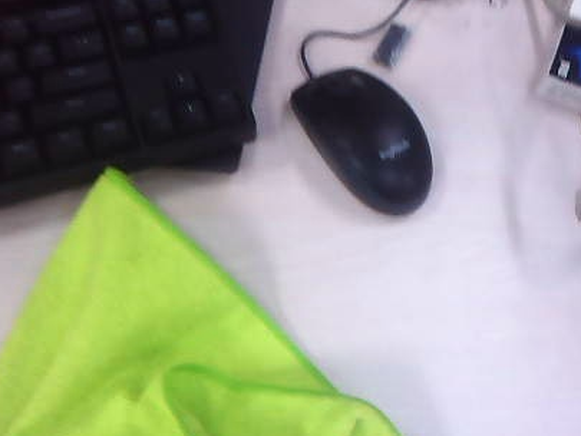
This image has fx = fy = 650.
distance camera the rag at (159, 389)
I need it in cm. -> 30.7 cm
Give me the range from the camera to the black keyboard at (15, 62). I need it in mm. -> 368 mm
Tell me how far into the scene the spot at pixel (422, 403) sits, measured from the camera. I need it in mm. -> 349 mm
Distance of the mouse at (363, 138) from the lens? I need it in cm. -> 38.3 cm
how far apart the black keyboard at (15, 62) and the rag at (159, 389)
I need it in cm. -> 20.1 cm
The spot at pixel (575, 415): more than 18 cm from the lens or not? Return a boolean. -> true
